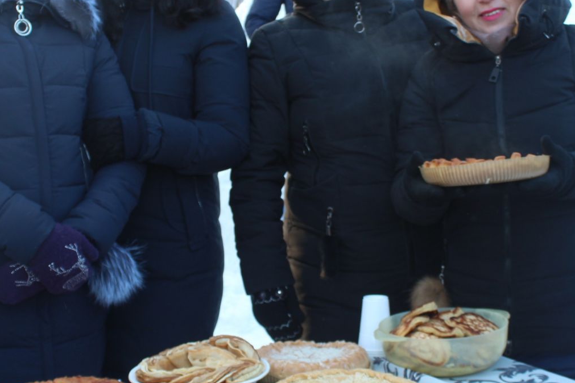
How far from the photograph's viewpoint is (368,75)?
2.53m

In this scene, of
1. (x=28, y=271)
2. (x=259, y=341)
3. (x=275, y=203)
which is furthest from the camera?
(x=259, y=341)

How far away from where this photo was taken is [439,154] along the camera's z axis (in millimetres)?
2274

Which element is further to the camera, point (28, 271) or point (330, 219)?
point (330, 219)

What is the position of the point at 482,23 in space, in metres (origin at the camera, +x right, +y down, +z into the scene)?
(0.56, -0.48, 2.29)

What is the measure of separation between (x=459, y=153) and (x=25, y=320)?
1270 mm

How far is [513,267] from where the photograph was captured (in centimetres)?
216

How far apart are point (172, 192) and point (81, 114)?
1.32ft

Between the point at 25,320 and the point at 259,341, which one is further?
the point at 259,341

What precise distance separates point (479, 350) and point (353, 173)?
85 cm

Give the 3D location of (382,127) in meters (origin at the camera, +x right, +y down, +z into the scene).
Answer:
(0.30, -0.20, 2.51)

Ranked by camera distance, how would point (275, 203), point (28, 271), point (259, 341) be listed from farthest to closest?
point (259, 341)
point (275, 203)
point (28, 271)

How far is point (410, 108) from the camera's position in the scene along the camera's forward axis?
7.62 feet

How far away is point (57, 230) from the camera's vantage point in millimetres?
2054

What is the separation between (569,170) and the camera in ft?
6.28

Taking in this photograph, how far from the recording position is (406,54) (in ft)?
8.49

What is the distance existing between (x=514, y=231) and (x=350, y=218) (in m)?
0.53

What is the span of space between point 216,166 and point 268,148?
182mm

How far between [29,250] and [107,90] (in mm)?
557

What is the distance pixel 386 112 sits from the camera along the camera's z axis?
2511 mm

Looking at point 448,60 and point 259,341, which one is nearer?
point 448,60

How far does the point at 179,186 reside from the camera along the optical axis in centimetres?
254

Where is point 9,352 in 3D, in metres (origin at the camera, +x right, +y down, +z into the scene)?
(-0.75, 0.43, 2.19)
